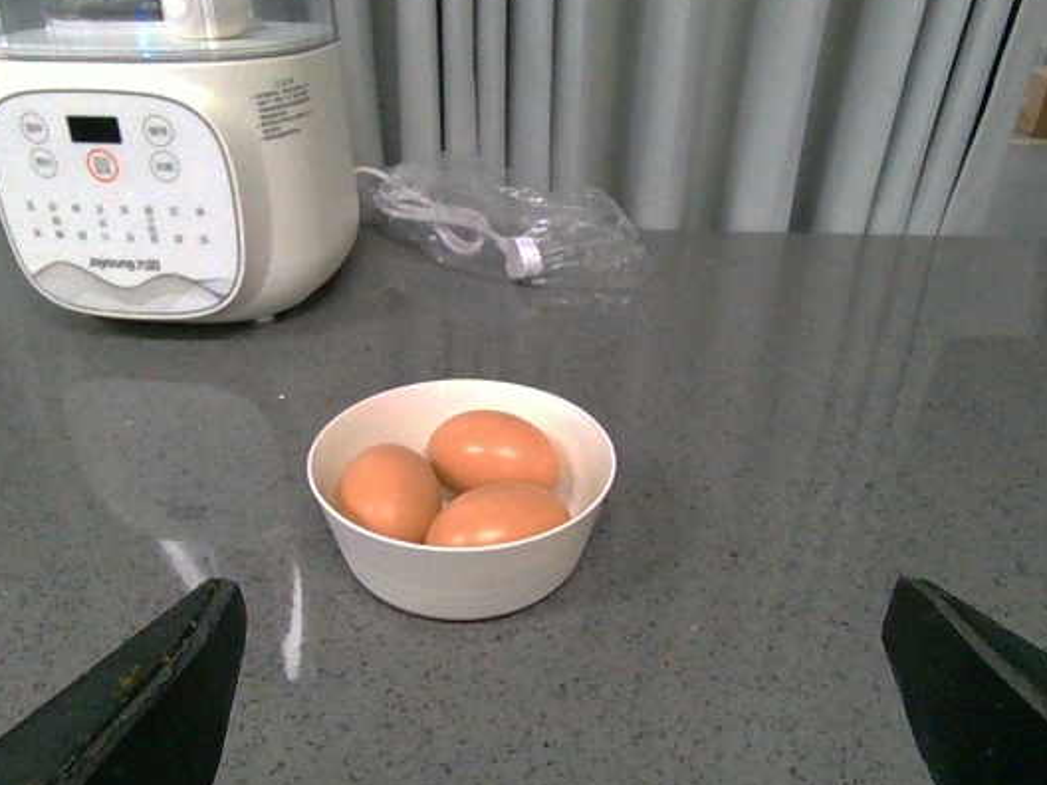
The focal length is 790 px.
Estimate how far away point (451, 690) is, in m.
0.270
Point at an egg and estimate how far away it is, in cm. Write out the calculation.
Pixel: (504, 512)
Edge pixels: (430, 524), (561, 502)
Apparent size = sqrt((561 - 430)^2 + (524 - 502)^2) = 133 px
Real size: about 4.9 cm
Distance = focal length * real size / apparent size = 790 * 4.9 / 133 = 29.1 cm
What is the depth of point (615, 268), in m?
0.595
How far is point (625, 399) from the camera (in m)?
0.447
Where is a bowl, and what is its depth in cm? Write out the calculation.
Pixel: (425, 581)
Edge pixels: (316, 499), (603, 499)
Apparent size = 603 - 316 = 287 px
Real size: about 11.0 cm
Distance = focal length * real size / apparent size = 790 * 11.0 / 287 = 30.3 cm
